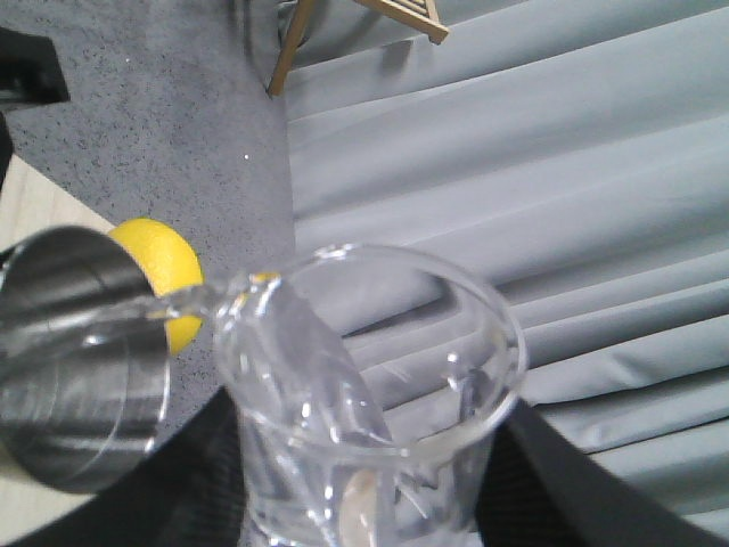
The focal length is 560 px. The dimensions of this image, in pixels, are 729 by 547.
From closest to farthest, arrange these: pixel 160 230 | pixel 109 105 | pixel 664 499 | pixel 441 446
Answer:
1. pixel 441 446
2. pixel 160 230
3. pixel 109 105
4. pixel 664 499

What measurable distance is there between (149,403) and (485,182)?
697 mm

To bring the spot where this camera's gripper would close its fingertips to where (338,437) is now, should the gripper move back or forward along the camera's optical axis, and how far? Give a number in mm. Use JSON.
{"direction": "back", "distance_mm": 23}

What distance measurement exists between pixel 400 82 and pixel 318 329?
80.8 cm

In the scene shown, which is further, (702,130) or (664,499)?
(702,130)

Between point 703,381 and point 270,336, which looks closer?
point 270,336

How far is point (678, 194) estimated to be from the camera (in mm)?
626

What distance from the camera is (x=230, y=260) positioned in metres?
0.562

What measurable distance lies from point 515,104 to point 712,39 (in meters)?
0.247

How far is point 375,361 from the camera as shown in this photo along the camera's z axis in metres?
0.121

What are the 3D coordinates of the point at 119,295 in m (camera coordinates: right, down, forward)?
(-0.051, 0.007, 0.115)

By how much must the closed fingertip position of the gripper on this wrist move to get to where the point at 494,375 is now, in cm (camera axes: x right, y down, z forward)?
(2.3, -1.0, -1.2)

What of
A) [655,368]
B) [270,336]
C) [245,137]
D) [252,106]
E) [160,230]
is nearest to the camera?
[270,336]

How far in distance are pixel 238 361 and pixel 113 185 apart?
379 millimetres

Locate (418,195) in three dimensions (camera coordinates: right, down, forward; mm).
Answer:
(70, -93, 782)

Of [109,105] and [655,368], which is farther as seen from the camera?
[655,368]

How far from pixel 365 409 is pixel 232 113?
0.629 m

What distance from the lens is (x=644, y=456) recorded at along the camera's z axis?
51.1cm

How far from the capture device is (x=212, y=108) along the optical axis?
2.026 ft

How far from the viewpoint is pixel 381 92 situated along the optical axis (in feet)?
2.800

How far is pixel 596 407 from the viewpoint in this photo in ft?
1.842

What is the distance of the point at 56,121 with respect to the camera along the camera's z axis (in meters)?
0.368

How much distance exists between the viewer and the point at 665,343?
1.809ft

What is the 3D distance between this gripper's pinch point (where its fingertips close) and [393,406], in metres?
0.010

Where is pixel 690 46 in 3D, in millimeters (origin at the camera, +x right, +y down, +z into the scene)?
(404, -270, 706)

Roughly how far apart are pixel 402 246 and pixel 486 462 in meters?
0.624

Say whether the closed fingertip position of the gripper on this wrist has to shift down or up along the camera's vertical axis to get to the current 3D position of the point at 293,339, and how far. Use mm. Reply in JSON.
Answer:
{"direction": "up", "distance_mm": 20}
